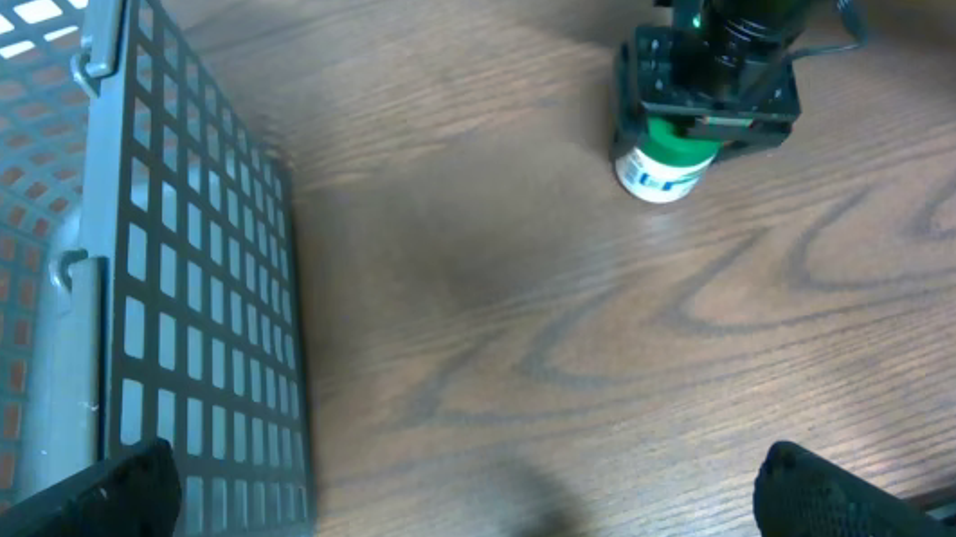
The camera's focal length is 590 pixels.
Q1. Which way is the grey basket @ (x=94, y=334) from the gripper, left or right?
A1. Left, judging by the image.

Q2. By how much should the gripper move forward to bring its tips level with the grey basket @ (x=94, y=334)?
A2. The grey basket @ (x=94, y=334): 9.6 centimetres.

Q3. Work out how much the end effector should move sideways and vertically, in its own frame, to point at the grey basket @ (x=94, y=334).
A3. The gripper should go 12.7 centimetres left and 3.6 centimetres down.

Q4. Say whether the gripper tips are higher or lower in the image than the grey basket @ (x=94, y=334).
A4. The gripper tips are lower in the image.

